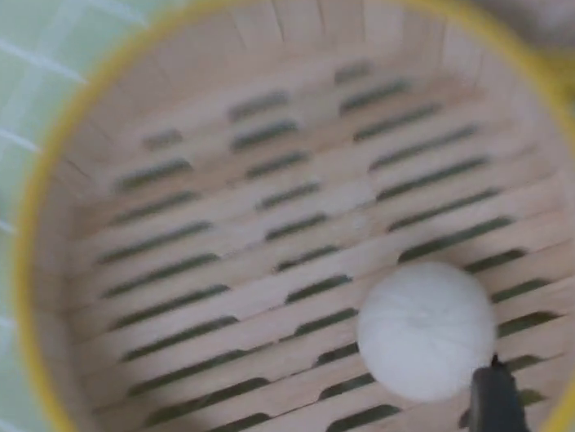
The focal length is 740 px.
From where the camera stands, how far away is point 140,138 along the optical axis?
0.335 m

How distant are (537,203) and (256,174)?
122 millimetres

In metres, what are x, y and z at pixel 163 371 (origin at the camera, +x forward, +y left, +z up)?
(0.307, 0.051, -0.064)

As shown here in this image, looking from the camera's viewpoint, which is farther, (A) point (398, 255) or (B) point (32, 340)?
(A) point (398, 255)

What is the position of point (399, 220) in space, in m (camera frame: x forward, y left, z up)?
(0.319, -0.049, -0.002)

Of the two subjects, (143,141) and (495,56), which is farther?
(143,141)

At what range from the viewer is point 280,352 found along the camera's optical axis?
1.006 ft

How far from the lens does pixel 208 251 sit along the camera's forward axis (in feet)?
1.050

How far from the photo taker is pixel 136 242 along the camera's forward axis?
322 mm

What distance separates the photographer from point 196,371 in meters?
0.316

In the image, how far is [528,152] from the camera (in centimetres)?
29.8

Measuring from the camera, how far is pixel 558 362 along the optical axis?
0.876 feet

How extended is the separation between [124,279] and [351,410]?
0.110 metres

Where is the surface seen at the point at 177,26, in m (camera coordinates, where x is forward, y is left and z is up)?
(0.325, 0.047, 0.081)

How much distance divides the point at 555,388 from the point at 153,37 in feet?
0.709

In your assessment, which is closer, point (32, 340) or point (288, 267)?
point (32, 340)

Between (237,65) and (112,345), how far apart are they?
0.436 feet

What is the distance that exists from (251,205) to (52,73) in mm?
139

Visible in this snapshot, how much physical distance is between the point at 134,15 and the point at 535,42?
7.87 inches

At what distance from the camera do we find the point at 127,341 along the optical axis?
0.312 meters

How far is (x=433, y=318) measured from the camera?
270 mm
